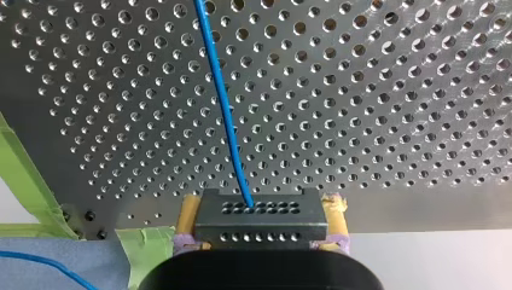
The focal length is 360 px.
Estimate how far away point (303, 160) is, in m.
0.321
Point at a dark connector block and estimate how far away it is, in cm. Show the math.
Location: (260, 224)
Opposite edges: (196, 218), (325, 218)
Apparent span = 325 - 196 = 129 px
Real span ≈ 3.6 cm
Depth = focal length · real span / apparent span = 360 · 3.6 / 129 = 10.0 cm
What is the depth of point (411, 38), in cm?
25.1
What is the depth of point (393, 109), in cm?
28.8
